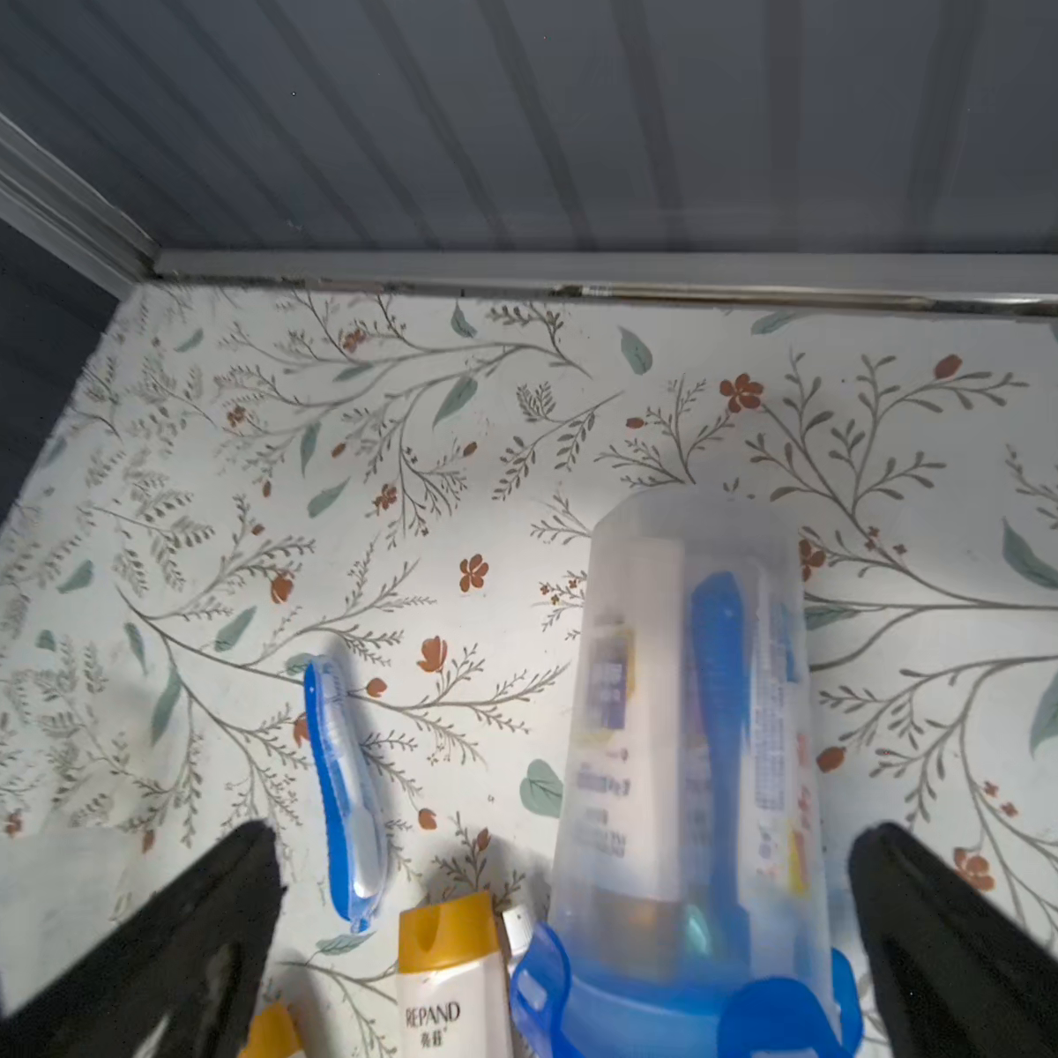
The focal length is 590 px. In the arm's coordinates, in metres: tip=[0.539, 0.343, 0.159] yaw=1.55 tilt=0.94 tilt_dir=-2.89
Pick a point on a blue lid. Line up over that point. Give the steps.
Blue lid: pixel (579, 1019)
Spot straight below the gripper: (668, 841)
Gap right in the picture: about -0.023 m
Gap up in the picture: about -0.037 m
Picture right, in the arm's axes = (cos(yaw), sin(yaw)) = (cos(1.55), sin(1.55)) = (0.021, 1.000)
Picture up, in the arm's axes = (-sin(yaw), cos(yaw)) = (-1.000, 0.021)
Move = gap right * picture right + gap up * picture up = -0.023 * (0.021, 1.000) + (-0.037) * (-1.000, 0.021) = (0.037, -0.024) m
Goal = tip + move = (0.539, 0.343) + (0.037, -0.024) = (0.576, 0.319) m
Distance to move = sqrt(0.037^2 + (-0.024)^2) = 0.044 m
Lined up before the move (within 0.02 m)? 0.044 >= 0.02, so no
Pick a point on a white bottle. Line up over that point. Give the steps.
White bottle: pixel (450, 982)
Spot straight below the gripper: (668, 841)
Gap right in the picture: about -0.089 m
Gap up in the picture: about -0.045 m
Picture right, in the arm's axes = (cos(yaw), sin(yaw)) = (cos(1.55), sin(1.55)) = (0.021, 1.000)
Picture up, in the arm's axes = (-sin(yaw), cos(yaw)) = (-1.000, 0.021)
Move = gap right * picture right + gap up * picture up = -0.089 * (0.021, 1.000) + (-0.045) * (-1.000, 0.021) = (0.043, -0.090) m
Goal = tip + move = (0.539, 0.343) + (0.043, -0.090) = (0.582, 0.253) m
Distance to move = sqrt(0.043^2 + (-0.090)^2) = 0.100 m
Lined up before the move (within 0.02 m)? 0.100 >= 0.02, so no
